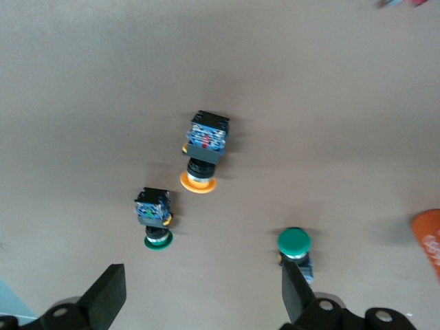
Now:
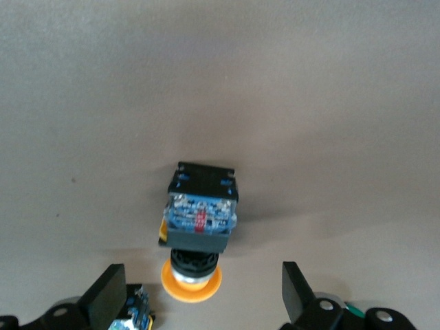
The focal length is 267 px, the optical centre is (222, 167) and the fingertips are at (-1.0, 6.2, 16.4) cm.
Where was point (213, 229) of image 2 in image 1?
[211, 147]
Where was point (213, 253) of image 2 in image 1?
[211, 163]
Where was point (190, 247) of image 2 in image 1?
[198, 156]
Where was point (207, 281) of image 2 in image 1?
[206, 182]
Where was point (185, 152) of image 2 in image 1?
[203, 105]
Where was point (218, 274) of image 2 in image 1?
[213, 182]
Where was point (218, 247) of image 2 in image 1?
[214, 159]
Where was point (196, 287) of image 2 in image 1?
[199, 185]
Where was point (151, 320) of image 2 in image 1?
[170, 216]
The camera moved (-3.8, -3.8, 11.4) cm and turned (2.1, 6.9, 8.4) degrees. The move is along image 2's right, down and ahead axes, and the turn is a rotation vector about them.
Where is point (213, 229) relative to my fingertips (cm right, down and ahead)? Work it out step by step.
Match in image 1: (211, 147)
Lens distortion: small
With the camera's turn undone = (211, 147) rotated by (-2.1, -6.9, -8.4) degrees = (177, 161)
Disparity in y = 161 - 229 = -68 px
Pixels from centre = 161 - 167 = -6 px
Depth = (focal length × move down - pixels from centre × move ahead) / disparity = (267 × (-3.8) - (-6) × 11.4) / (-68) = (-1014.6 - (-68.4)) / (-68) = -946.2 / (-68) = 13.9 cm
Right of the camera = (x - centre x) × depth / focal length = (213 - 222) × 13.9 / 267 = -0.5 cm
Down from the camera = (y - centre y) × depth / focal length = (229 - 167) × 13.9 / 267 = 3.2 cm
Offset = (right, down, depth) - fingertips = (-0.5, 3.2, 13.9) - (-1.0, 6.2, 16.4) = (0.5, -3.0, -2.5) cm
Between the fingers? no
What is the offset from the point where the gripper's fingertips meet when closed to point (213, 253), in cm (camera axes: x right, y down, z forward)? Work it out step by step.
Match in image 1: (211, 163)
Lens distortion: small
With the camera's turn undone = (211, 163) rotated by (-2.1, -6.9, -8.4) degrees = (179, 177)
Disparity in y = 177 - 253 = -76 px
Pixels from centre = 177 - 167 = 10 px
Depth = (focal length × move down - pixels from centre × move ahead) / disparity = (267 × (-3.8) - 10 × 11.4) / (-76) = (-1014.6 - 114) / (-76) = -1128.6 / (-76) = 14.8 cm
Right of the camera = (x - centre x) × depth / focal length = (213 - 222) × 14.8 / 267 = -0.5 cm
Down from the camera = (y - centre y) × depth / focal length = (253 - 167) × 14.8 / 267 = 4.8 cm
Offset = (right, down, depth) - fingertips = (-0.5, 4.8, 14.8) - (-1.0, 6.2, 16.4) = (0.5, -1.4, -1.6) cm
Between the fingers? maybe
